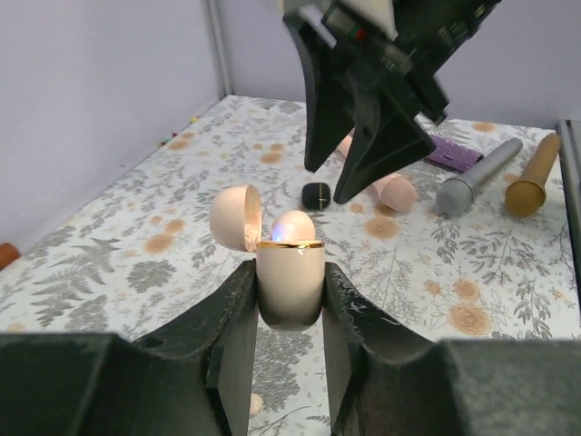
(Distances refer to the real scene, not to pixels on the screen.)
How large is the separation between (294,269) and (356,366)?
0.175 ft

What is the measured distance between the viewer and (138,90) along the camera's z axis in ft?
2.418

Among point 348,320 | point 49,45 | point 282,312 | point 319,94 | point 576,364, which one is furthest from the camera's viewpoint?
point 49,45

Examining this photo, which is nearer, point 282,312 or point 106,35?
point 282,312

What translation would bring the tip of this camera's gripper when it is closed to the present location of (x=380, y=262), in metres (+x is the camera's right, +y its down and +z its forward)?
(0.115, 0.036, 0.345)

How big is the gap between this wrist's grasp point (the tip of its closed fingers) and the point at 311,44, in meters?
0.155

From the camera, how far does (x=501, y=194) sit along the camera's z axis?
1.898 ft

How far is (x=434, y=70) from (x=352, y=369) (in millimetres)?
199

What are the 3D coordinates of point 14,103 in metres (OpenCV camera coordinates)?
(-0.377, -0.157, 0.535)

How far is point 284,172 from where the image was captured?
67.5cm

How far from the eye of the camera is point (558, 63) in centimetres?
68.9

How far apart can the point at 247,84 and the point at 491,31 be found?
0.540 metres

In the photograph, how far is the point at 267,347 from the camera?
1.355 feet

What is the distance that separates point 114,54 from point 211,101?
309 mm

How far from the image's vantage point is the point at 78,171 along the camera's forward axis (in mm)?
649

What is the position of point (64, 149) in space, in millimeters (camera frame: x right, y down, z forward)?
(-357, -108, 618)

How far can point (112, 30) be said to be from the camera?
0.657 meters

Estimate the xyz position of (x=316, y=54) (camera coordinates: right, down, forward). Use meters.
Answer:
(0.016, -0.102, 0.243)

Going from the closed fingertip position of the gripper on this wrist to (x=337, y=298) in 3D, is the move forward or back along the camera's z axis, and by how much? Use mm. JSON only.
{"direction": "back", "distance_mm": 44}

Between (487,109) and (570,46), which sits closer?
(570,46)

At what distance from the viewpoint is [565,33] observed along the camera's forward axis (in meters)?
0.660

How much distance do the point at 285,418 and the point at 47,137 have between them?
1.727 feet

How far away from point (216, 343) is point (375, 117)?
0.583 ft

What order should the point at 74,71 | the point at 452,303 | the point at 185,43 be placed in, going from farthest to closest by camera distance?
1. the point at 185,43
2. the point at 74,71
3. the point at 452,303

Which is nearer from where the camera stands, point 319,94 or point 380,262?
point 319,94

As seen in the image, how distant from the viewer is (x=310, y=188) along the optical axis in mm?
597

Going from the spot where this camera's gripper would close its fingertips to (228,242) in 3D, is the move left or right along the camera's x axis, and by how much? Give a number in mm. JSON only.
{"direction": "left", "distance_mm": 19}
